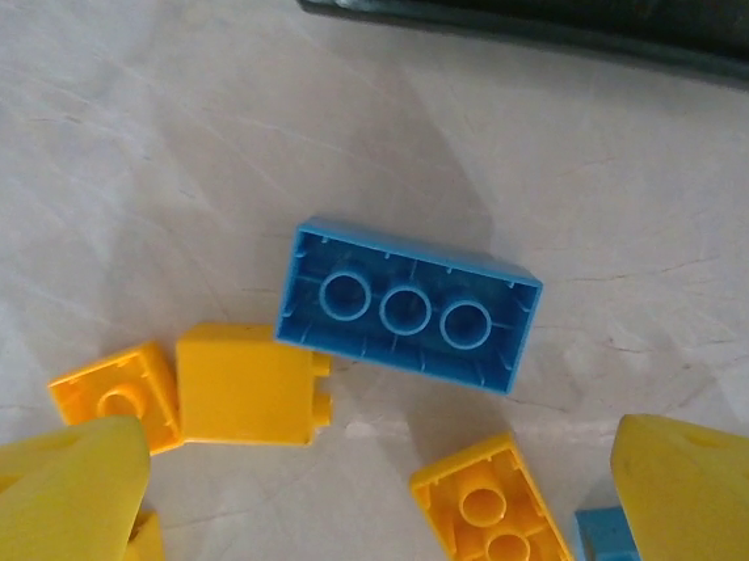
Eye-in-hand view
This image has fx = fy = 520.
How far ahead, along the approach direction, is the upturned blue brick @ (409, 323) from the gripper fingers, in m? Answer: about 0.05 m
